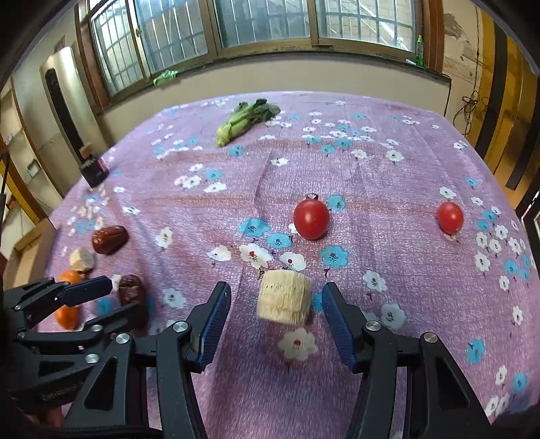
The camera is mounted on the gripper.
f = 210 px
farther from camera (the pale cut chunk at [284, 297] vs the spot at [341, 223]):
The spot at [341, 223].
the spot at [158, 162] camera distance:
12 inches.
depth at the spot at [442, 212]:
6 inches.
